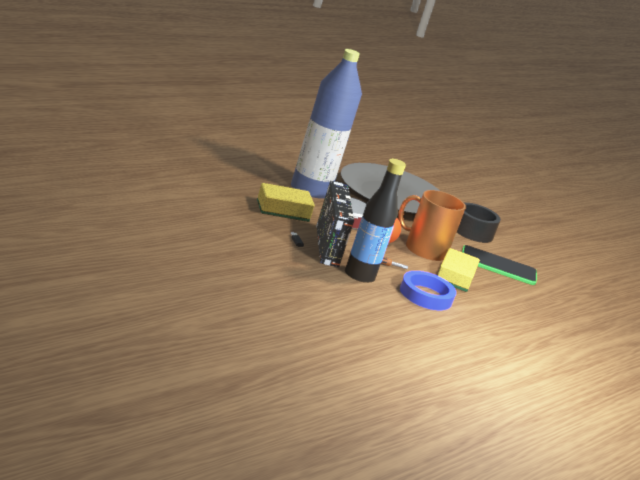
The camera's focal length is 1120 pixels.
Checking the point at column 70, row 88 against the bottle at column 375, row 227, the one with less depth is the bottle at column 375, row 227.
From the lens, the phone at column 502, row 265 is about 2.3m away.
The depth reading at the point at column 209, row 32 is 3.2m.
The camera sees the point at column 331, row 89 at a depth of 2.3m.
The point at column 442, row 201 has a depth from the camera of 2.3m.
